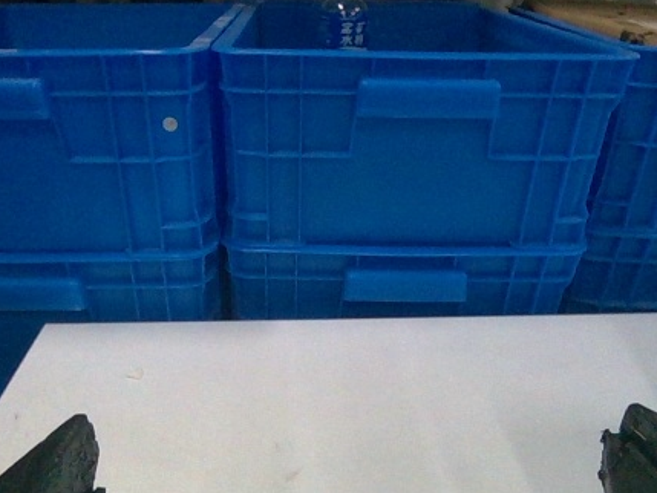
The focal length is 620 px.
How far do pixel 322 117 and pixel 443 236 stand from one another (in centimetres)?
14.5

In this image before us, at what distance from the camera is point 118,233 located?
48.7cm

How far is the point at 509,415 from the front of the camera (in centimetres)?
42.2

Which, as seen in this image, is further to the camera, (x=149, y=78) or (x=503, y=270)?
(x=503, y=270)

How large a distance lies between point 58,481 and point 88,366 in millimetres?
404

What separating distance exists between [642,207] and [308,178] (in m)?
0.305

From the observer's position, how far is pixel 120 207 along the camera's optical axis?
18.79 inches

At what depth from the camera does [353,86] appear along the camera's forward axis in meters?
0.469

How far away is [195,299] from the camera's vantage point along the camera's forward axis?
0.521 metres

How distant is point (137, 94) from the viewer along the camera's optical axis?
438 millimetres

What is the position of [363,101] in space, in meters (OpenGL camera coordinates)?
(0.025, 0.104, -0.461)

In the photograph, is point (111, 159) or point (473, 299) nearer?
point (111, 159)

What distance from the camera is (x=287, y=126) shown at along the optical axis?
483mm

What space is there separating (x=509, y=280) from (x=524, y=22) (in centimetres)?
30.4

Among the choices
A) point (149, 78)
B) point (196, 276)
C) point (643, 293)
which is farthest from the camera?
point (643, 293)

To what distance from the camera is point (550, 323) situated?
52.8cm

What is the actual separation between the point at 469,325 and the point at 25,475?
471 mm

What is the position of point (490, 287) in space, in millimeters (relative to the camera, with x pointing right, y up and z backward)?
(142, -37, -549)

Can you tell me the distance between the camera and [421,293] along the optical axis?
533 mm

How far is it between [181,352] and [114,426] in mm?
88

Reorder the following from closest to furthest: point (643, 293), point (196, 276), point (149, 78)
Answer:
point (149, 78), point (196, 276), point (643, 293)

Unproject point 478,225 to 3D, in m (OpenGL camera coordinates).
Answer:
(0.125, 0.017, -0.528)

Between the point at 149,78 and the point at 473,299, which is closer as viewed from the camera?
the point at 149,78
